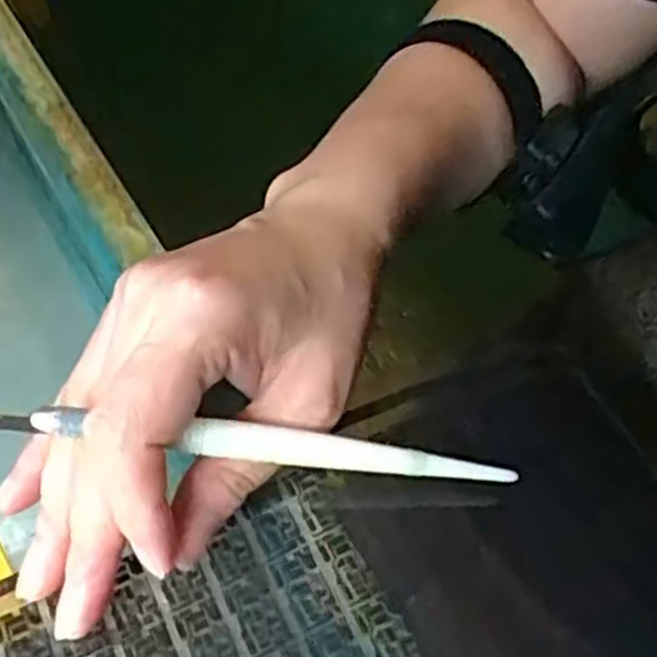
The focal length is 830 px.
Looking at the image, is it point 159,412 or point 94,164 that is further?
point 94,164

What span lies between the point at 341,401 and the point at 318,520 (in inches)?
1.41

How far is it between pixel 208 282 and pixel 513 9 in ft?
0.697

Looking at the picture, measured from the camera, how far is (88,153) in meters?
0.324

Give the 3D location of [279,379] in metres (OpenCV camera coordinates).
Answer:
(-0.014, 0.015, 0.240)

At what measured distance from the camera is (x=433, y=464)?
0.800 ft

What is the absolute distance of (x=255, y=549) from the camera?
9.59 inches

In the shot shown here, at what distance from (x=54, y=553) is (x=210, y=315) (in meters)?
0.082

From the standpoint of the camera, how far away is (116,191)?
0.315 metres

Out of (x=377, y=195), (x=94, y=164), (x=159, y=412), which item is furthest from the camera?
(x=94, y=164)

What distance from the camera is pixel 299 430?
236 millimetres

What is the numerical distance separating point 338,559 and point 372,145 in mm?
139

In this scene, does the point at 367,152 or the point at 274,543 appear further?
the point at 367,152

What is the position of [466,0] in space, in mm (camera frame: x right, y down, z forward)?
(62, -146, 369)

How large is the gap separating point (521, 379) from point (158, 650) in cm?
26.0

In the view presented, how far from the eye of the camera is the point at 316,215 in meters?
0.267

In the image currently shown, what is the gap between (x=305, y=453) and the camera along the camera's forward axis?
0.236 meters

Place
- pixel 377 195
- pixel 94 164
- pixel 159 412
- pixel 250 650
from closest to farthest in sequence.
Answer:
pixel 159 412 < pixel 250 650 < pixel 377 195 < pixel 94 164

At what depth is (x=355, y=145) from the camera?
0.955 feet

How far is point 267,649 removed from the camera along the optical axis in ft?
0.755

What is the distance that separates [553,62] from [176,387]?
9.39 inches

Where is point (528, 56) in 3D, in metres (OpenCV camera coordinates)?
(0.086, -0.117, 0.356)
